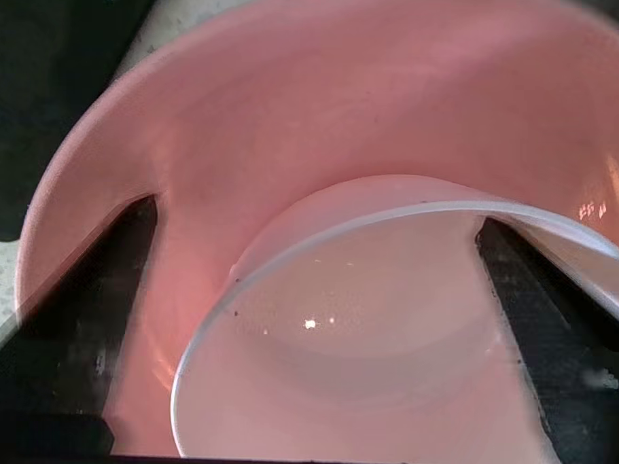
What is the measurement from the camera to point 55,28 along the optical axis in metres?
0.112

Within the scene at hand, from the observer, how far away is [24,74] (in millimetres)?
117

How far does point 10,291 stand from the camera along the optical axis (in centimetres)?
15.7

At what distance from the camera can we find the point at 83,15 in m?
0.111

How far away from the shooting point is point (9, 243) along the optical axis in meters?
0.147

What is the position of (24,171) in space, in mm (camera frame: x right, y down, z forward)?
(-87, -19, 129)

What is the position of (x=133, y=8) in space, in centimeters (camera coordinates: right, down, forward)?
(-4.5, -5.8, 11.0)

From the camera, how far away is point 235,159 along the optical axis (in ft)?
0.426

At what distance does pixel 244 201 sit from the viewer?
0.450 feet

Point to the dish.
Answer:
(359, 340)

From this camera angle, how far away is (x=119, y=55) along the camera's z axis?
0.381 feet

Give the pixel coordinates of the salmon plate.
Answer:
(386, 88)

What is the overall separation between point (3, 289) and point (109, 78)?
0.312 ft
